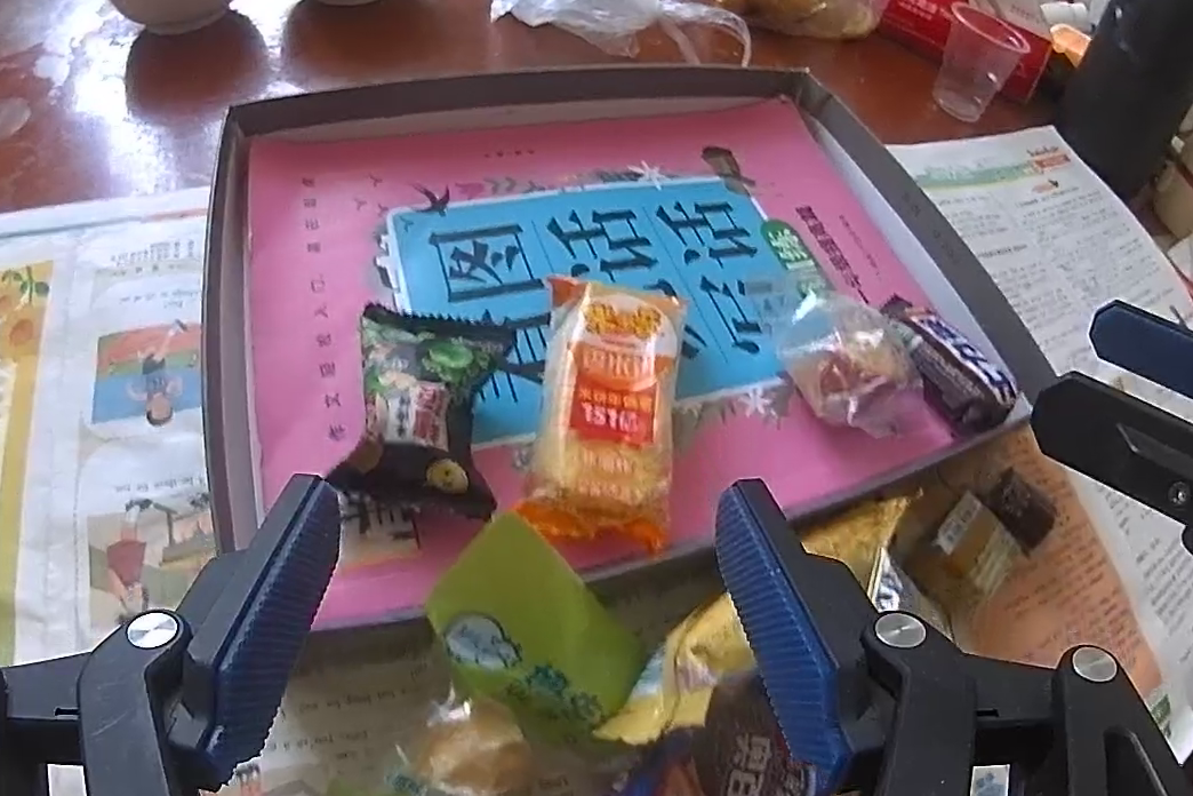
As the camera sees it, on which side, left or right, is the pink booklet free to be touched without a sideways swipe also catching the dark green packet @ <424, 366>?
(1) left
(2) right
2
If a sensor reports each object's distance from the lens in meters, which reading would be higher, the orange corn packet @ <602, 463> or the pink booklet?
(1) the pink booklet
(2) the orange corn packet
1
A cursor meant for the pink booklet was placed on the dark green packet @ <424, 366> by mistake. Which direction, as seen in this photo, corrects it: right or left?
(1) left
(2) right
2
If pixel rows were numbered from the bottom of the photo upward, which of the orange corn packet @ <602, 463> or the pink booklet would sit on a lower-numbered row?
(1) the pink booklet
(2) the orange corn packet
2
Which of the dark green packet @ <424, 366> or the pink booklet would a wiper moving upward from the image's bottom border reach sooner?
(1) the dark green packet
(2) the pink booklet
1
